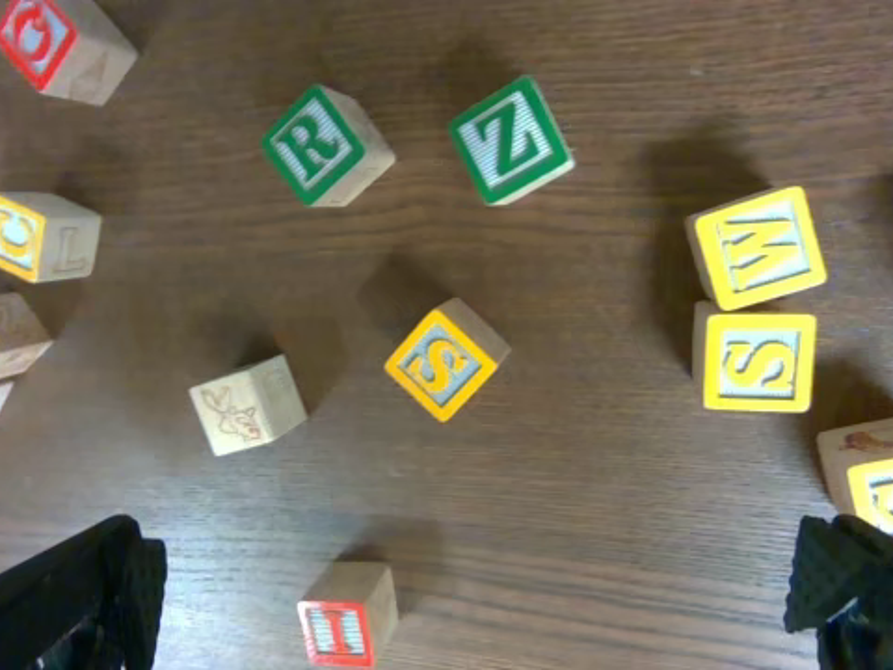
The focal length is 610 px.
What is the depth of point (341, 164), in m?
0.21
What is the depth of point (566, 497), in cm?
24.2
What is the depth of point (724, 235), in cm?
17.9
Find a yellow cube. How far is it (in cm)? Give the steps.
Pixel: (756, 248)
Endpoints: (742, 200), (770, 299)
Span in the image = sqrt((770 - 742)^2 + (299 - 200)^2) = 103 px
True span ≈ 3.1 cm
Depth = focal length * true span / span in the image = 610 * 3.1 / 103 = 18.4 cm
